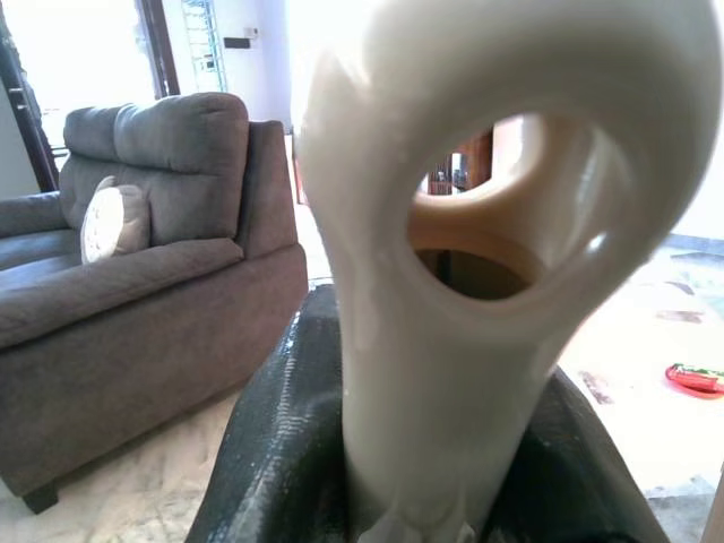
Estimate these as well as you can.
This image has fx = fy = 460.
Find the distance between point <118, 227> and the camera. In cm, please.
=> 111.9 cm.
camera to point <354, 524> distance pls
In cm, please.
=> 6.4 cm.
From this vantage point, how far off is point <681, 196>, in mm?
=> 59 mm.
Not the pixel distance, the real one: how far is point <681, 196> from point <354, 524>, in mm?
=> 62 mm.
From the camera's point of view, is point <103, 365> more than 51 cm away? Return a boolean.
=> True
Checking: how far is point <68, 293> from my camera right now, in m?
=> 0.892 m.
